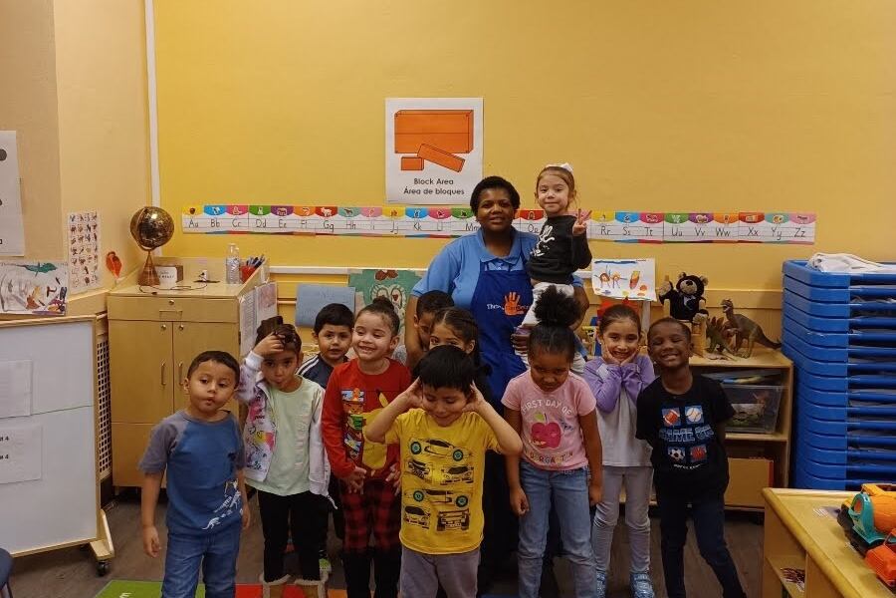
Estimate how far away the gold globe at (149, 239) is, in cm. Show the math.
Opposite edges: (152, 205), (152, 286)
Actual size ≈ 38.7 cm
Apparent size = 286 - 205 = 81 px
Focal length ≈ 790 px
Depth = focal length × actual size / apparent size = 790 × 38.7 / 81 = 377.4 cm
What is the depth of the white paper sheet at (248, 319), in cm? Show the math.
Opposite edges: (246, 293), (248, 352)
Actual size ≈ 27.4 cm
Apparent size = √((248 - 246)² + (352 - 293)²) = 59 px
Depth = focal length × actual size / apparent size = 790 × 27.4 / 59 = 366.9 cm
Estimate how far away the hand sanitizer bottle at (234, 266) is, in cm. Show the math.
Opposite edges: (233, 243), (232, 284)
Actual size ≈ 20.0 cm
Apparent size = √((233 - 232)² + (284 - 243)²) = 41 px
Depth = focal length × actual size / apparent size = 790 × 20.0 / 41 = 385.4 cm
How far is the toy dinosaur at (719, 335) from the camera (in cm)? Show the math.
Opposite edges: (719, 317), (719, 354)
Actual size ≈ 16.6 cm
Apparent size = 354 - 317 = 37 px
Depth = focal length × actual size / apparent size = 790 × 16.6 / 37 = 354.4 cm
